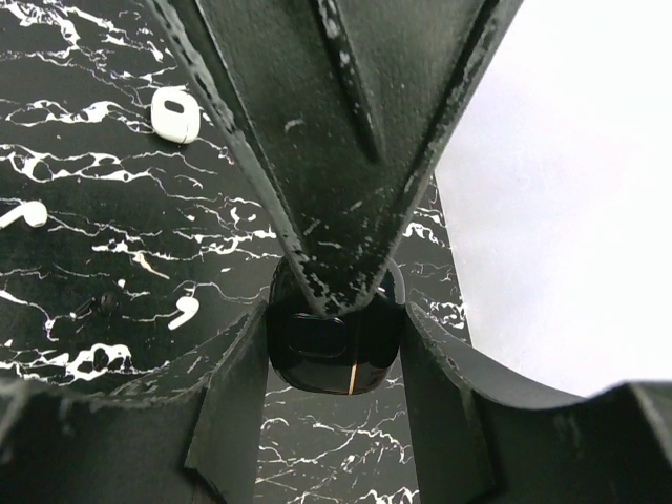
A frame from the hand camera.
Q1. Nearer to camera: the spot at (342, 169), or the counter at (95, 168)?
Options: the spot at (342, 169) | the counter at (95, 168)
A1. the spot at (342, 169)

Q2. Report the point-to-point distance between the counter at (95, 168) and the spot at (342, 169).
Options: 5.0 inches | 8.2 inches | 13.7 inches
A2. 13.7 inches

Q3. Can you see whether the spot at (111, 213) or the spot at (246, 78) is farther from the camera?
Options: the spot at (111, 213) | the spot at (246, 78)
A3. the spot at (111, 213)

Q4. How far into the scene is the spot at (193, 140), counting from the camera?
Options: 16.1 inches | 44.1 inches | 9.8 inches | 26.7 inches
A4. 16.1 inches

